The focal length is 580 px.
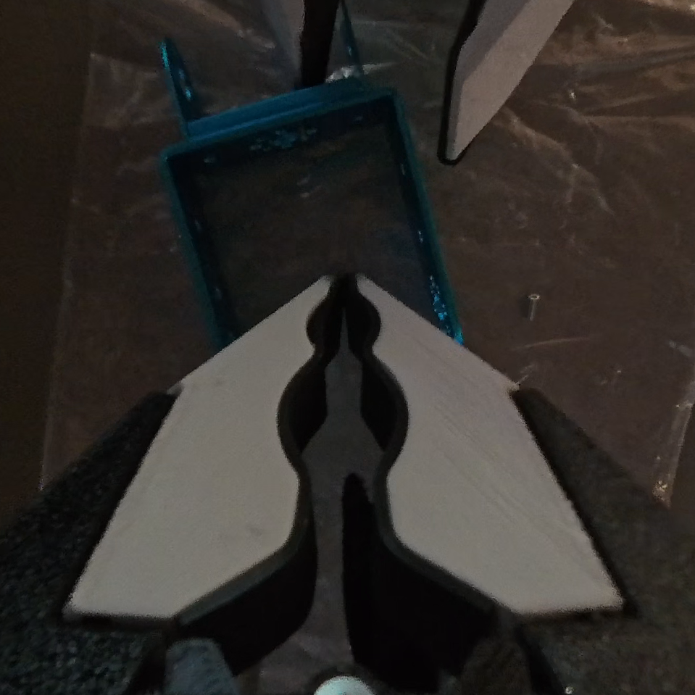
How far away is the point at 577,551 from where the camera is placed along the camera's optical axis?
0.230ft

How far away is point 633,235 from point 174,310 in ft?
0.419

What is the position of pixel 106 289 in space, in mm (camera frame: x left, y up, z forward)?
(65, 16, 159)

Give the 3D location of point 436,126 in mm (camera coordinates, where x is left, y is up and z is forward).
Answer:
(-24, 60, 155)

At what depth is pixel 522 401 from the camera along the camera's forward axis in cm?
9.3

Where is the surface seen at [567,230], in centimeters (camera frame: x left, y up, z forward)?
(-6.0, 3.2, 15.9)

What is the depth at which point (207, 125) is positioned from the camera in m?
0.130

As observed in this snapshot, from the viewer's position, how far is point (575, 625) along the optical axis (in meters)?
0.063

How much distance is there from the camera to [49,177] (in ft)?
0.509

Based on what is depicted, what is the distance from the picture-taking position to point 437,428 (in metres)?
0.088

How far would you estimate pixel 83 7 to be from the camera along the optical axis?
0.494 feet

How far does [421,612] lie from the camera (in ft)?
0.235

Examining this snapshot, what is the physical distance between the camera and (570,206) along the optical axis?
0.158 metres
